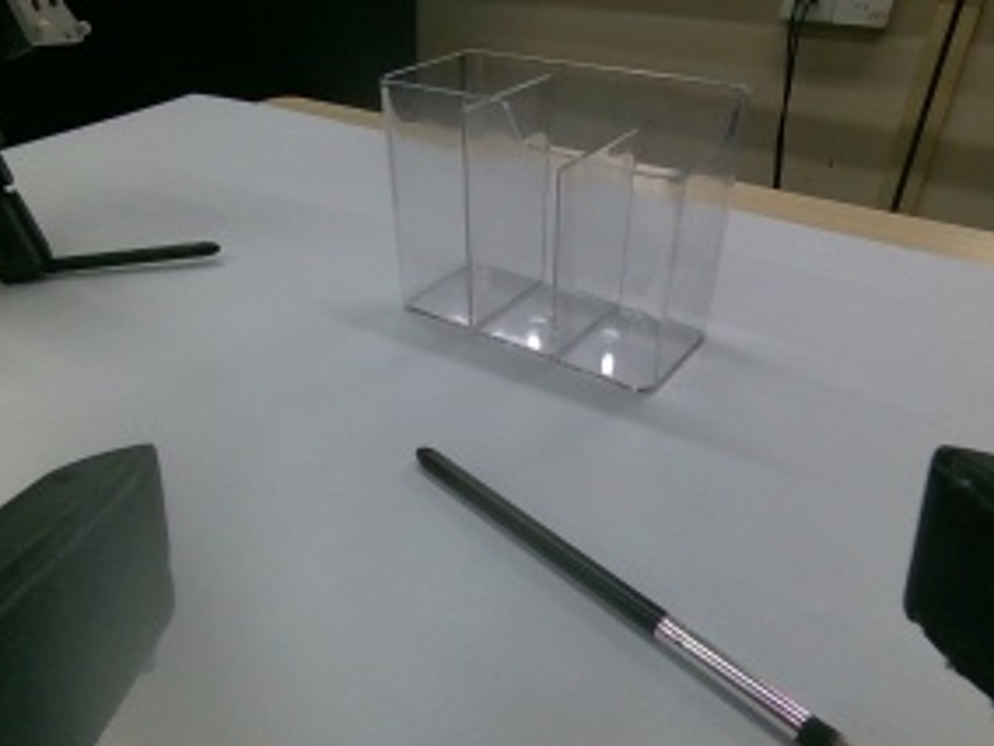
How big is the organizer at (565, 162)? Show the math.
True size: about 13.1 cm
Edges: (393, 188), (717, 242)
Size in the image = sqrt((717 - 393)^2 + (242 - 188)^2) = 328 px
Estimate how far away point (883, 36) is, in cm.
121.7
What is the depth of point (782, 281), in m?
0.360
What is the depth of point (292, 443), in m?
0.274
